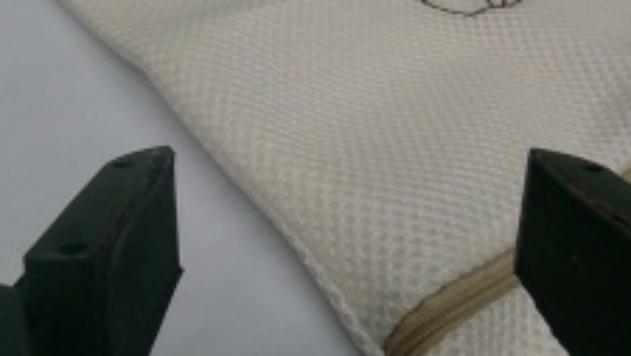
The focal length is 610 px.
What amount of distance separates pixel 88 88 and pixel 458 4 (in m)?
0.15

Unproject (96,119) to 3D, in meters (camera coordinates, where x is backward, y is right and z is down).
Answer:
(-0.204, -0.075, -0.020)

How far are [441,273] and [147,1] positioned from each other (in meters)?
0.16

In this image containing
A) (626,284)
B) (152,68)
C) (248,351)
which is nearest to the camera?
(626,284)

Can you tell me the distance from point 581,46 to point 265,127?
13.2cm

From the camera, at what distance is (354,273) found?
16.5 cm

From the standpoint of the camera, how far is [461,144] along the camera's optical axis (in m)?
0.20

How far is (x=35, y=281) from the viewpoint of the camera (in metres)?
0.07

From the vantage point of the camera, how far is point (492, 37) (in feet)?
0.78

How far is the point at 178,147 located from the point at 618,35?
180mm

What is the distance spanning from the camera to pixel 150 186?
0.09m

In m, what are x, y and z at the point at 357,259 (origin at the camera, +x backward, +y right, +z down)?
(-0.168, 0.011, 0.022)

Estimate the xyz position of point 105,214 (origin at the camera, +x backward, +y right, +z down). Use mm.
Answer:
(-79, -28, 5)

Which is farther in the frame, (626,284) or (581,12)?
(581,12)

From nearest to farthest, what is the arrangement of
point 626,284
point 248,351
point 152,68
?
point 626,284 < point 248,351 < point 152,68

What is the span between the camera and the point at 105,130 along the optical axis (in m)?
0.20

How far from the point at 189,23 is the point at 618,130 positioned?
158 millimetres

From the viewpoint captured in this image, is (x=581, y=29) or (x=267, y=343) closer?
(x=267, y=343)

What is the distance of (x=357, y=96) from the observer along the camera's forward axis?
0.21 metres

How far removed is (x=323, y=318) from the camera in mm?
165

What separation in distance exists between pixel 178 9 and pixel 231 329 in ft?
0.45

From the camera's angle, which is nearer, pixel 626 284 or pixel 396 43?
pixel 626 284

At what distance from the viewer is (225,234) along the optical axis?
0.18 meters
